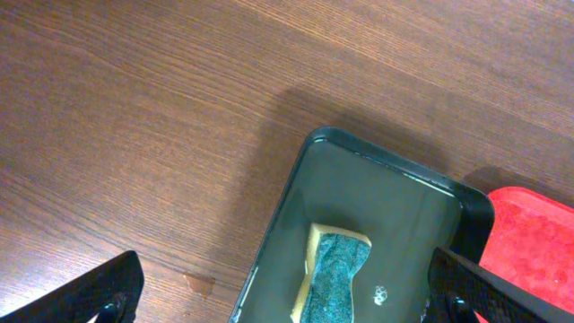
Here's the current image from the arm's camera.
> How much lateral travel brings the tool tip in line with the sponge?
45 mm to the right
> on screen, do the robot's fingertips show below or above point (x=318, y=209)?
Below
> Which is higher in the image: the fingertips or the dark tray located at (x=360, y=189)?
The dark tray located at (x=360, y=189)
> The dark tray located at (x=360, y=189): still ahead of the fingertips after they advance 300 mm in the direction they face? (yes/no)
No
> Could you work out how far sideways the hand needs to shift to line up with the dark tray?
73 mm to the right
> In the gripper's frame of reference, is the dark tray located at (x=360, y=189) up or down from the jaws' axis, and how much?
82 mm down
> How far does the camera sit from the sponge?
261 mm
